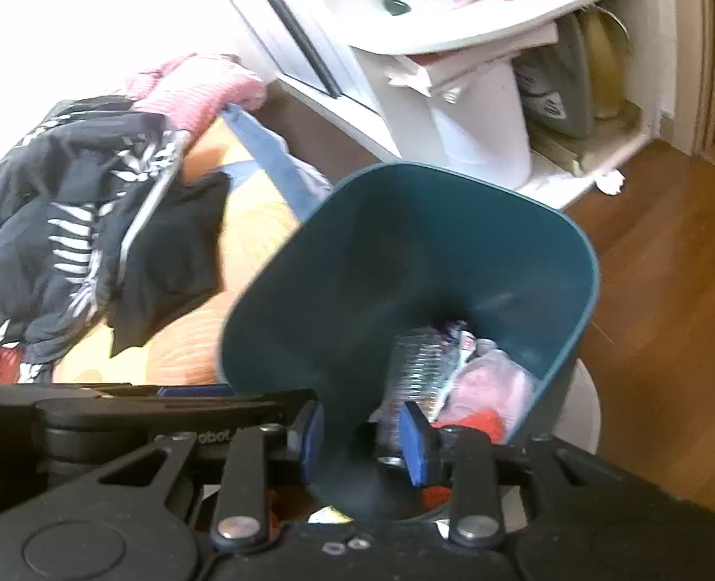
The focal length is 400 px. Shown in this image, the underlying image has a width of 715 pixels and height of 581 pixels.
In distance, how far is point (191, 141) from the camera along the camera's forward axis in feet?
2.192

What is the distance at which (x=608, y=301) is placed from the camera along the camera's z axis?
62.3cm

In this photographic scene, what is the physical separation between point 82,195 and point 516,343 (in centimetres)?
64.9

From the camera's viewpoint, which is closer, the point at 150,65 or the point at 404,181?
the point at 404,181

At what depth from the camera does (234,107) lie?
683 mm

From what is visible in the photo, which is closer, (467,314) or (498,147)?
(467,314)

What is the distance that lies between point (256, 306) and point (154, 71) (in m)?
1.190

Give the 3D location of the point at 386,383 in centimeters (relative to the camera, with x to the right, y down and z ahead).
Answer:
(3.5, 11.1, 47.8)

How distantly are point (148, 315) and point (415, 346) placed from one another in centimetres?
32.3

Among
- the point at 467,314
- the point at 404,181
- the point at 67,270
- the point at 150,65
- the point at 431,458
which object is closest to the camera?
the point at 431,458

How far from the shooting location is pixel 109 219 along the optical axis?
0.501 metres

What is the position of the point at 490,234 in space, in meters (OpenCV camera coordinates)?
(0.107, -0.046, 0.312)

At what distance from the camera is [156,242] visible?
460mm

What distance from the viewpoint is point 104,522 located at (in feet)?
0.157

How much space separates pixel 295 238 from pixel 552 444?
0.897ft

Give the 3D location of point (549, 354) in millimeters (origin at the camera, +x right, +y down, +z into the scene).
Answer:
(187, 60, 360)

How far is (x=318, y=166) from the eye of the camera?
3.934 feet

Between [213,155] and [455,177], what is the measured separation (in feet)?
1.529

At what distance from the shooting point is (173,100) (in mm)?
670

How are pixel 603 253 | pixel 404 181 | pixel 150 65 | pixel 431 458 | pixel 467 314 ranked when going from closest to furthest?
pixel 431 458 < pixel 404 181 < pixel 467 314 < pixel 603 253 < pixel 150 65

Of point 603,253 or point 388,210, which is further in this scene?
point 603,253

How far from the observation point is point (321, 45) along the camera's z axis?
0.979 meters

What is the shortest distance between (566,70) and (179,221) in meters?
0.715
